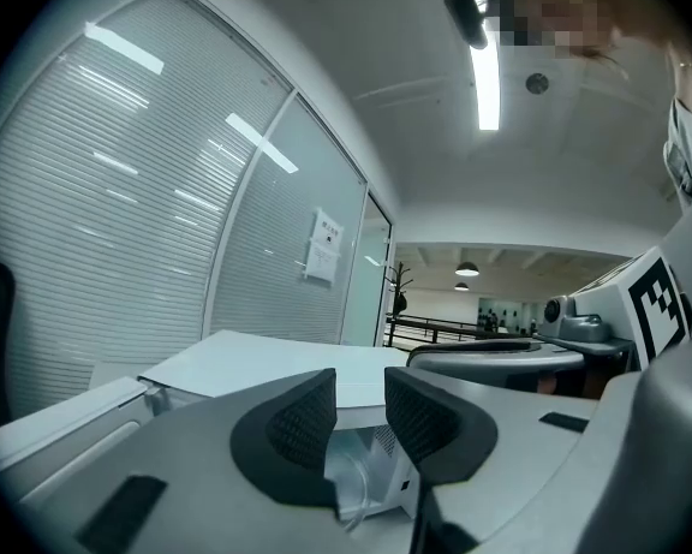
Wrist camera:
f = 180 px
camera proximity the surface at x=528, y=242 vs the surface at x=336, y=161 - the surface at x=336, y=161
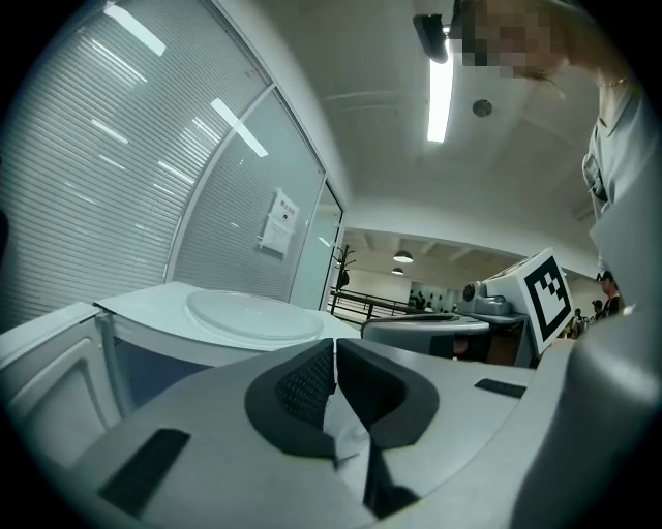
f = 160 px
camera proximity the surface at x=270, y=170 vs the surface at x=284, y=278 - the surface at x=270, y=170
